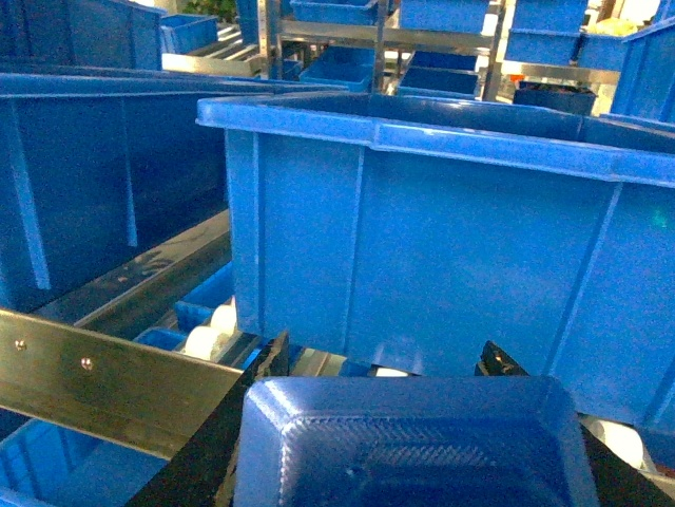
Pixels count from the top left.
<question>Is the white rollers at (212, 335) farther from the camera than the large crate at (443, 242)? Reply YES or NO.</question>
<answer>YES.</answer>
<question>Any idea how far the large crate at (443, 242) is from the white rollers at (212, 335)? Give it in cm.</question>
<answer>18.6 cm.</answer>
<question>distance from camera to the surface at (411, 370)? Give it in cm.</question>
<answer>28.8 cm.</answer>
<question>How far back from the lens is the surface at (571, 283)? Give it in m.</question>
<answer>0.243 m.</answer>
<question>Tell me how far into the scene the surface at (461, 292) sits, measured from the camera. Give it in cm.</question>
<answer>26.1 cm.</answer>
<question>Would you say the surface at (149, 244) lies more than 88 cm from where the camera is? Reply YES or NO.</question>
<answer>NO.</answer>
